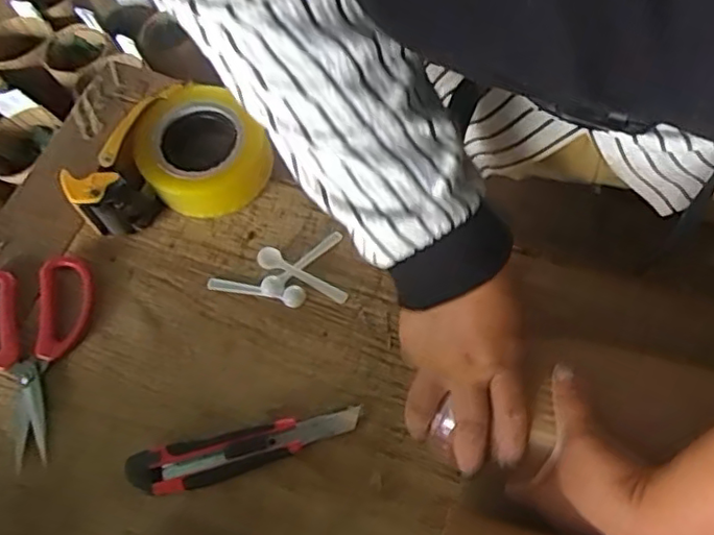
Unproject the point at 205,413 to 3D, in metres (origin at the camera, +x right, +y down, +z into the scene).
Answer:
(-0.127, 0.125, 0.554)

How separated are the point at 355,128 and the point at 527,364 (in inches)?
7.80

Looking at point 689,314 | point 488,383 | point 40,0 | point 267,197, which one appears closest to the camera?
point 488,383

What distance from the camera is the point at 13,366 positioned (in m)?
0.584

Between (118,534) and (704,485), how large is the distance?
1.425ft

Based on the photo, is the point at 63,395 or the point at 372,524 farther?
the point at 63,395

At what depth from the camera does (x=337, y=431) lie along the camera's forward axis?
535 mm

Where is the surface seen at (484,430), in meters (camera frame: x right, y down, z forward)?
(0.085, 0.108, 0.411)

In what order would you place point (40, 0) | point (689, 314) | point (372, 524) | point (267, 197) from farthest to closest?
1. point (40, 0)
2. point (267, 197)
3. point (689, 314)
4. point (372, 524)

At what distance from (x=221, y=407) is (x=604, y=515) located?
32.9cm

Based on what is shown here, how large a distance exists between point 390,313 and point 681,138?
0.946ft

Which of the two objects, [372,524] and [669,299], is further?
[669,299]

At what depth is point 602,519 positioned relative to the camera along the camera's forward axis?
355mm

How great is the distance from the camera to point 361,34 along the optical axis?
329mm

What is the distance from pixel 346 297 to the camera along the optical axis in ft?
1.971

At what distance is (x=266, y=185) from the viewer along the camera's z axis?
0.665 metres

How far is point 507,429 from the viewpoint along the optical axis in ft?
1.337

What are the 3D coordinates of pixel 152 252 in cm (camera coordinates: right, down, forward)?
(-19.3, -1.2, 64.3)

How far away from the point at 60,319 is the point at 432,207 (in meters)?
0.397

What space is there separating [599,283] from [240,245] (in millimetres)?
348

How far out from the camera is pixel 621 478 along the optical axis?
35.7 cm

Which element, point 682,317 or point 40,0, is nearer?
point 682,317

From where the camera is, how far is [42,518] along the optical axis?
525mm
